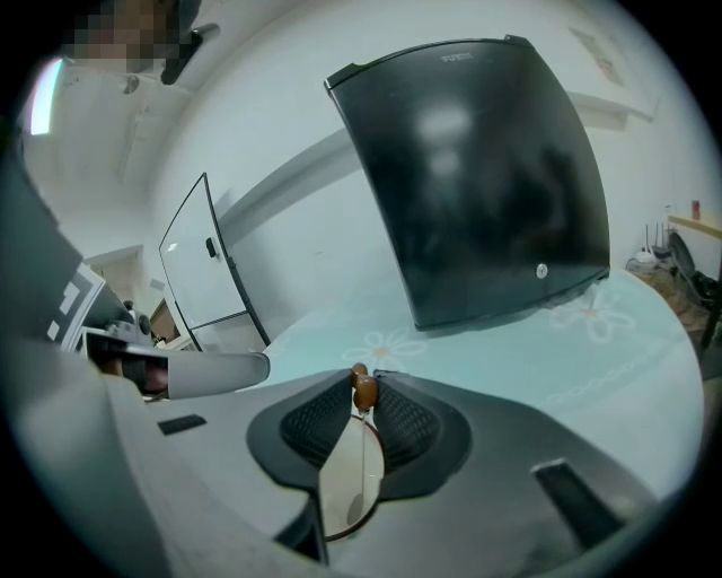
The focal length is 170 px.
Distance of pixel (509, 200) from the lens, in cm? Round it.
17 centimetres.

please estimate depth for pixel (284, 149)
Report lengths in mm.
678 millimetres.

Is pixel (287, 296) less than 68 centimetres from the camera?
No.

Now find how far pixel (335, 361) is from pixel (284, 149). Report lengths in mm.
971 millimetres.

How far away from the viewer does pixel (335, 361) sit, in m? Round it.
0.31 metres.

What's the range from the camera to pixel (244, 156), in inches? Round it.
29 inches.

